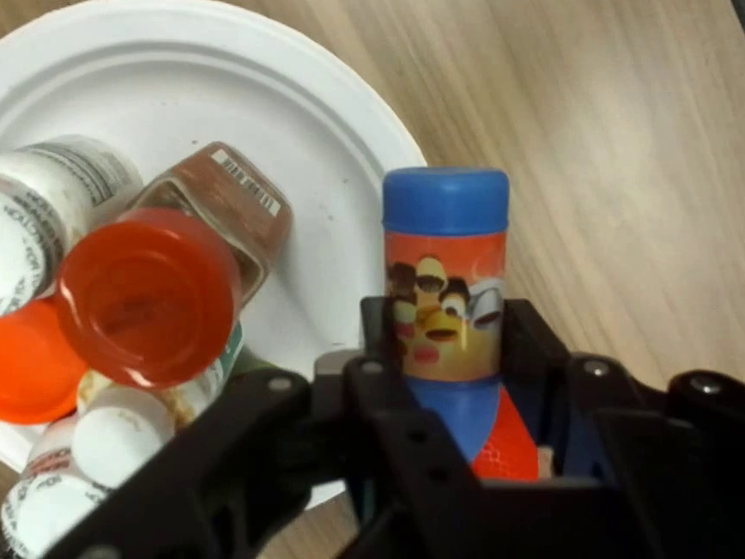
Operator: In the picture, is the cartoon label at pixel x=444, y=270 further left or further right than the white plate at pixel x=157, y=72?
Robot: right
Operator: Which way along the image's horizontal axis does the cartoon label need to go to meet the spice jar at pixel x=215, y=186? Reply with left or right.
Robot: left
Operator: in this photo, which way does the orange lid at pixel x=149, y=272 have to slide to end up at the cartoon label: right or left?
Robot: right
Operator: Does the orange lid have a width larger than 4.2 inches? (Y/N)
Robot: N
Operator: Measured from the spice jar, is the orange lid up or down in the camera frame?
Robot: down
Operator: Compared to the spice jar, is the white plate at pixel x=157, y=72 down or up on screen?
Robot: up
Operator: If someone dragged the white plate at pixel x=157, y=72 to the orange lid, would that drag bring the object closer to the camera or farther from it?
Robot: closer
